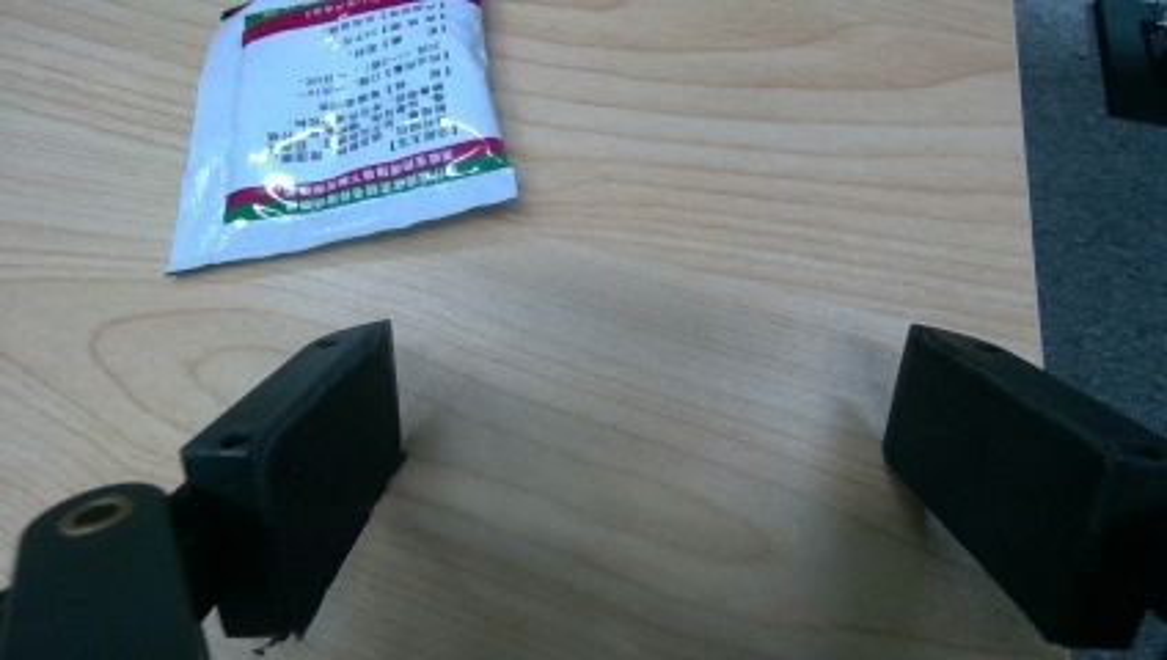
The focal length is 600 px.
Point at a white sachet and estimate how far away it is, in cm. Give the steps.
Location: (350, 116)
Endpoints: (190, 141), (488, 87)
Size in the image = √((488 − 190)² + (141 − 87)²) = 303 px
Real size ≈ 6.7 cm
Distance = focal length × real size / size in the image = 600 × 6.7 / 303 = 13.3 cm
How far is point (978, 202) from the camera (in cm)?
12.5
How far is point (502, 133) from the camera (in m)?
0.135
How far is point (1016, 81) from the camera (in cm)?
14.2
